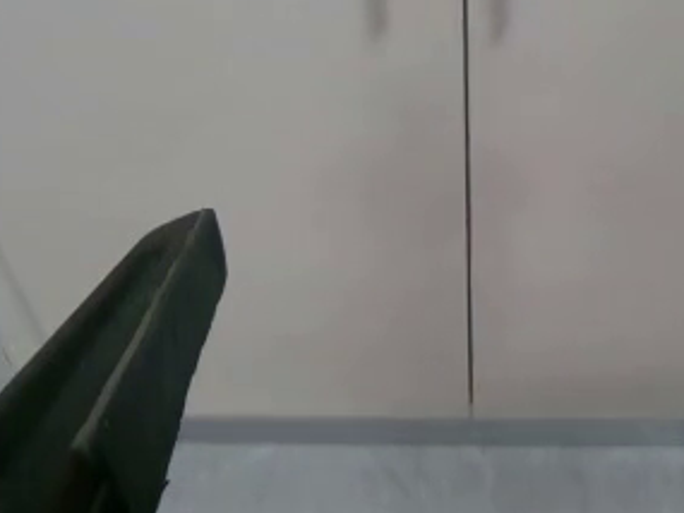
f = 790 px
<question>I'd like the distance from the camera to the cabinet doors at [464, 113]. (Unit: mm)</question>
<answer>In this image, the depth of the cabinet doors at [464, 113] is roughly 589 millimetres.</answer>
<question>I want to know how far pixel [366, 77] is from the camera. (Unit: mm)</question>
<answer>Pixel [366, 77] lies at roughly 581 millimetres from the camera.</answer>
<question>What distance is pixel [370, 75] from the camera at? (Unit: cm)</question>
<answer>The estimated depth of pixel [370, 75] from the camera is 57.9 centimetres.</answer>
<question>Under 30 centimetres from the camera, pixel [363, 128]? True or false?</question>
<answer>false</answer>
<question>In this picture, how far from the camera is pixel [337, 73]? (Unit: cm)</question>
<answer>Pixel [337, 73] has a depth from the camera of 58.3 centimetres.</answer>
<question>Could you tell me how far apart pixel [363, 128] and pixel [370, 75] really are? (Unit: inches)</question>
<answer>The straight-line distance between pixel [363, 128] and pixel [370, 75] is 1.8 inches.</answer>
